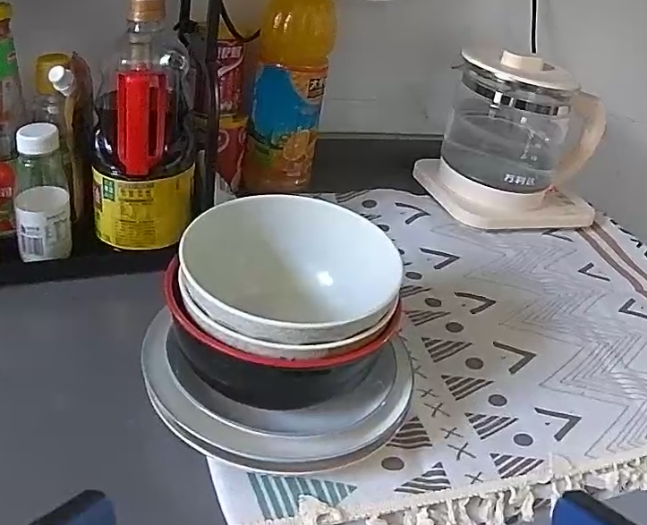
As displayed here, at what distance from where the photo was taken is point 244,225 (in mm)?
495

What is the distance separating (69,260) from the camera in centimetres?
59.3

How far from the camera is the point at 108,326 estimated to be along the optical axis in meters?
0.557

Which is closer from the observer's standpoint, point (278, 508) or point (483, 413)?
point (278, 508)

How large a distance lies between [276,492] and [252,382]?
79mm

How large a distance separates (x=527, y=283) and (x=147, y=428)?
434mm

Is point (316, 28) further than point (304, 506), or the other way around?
point (316, 28)

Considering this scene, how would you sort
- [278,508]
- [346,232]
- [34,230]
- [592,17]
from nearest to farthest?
1. [278,508]
2. [346,232]
3. [34,230]
4. [592,17]

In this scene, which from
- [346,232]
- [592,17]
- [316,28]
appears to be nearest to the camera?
[346,232]

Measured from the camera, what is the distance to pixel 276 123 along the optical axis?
72.6 cm

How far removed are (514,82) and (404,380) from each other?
0.397 metres

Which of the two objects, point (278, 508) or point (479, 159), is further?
point (479, 159)

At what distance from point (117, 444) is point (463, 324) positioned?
0.337 meters

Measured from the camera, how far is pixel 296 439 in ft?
1.409

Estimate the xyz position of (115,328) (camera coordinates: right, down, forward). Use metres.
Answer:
(-0.180, 0.055, 0.556)

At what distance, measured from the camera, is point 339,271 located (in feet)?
1.612

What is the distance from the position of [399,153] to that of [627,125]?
1.452 ft

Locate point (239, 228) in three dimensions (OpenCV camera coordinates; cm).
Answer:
(-6.2, -2.6, 49.2)

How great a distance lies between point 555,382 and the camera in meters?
0.575

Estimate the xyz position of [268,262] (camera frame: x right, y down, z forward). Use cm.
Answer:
(-4.2, 0.0, 50.1)

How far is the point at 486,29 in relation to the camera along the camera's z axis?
842 mm

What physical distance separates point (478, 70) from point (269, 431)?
502 millimetres

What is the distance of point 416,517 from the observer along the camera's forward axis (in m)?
0.442
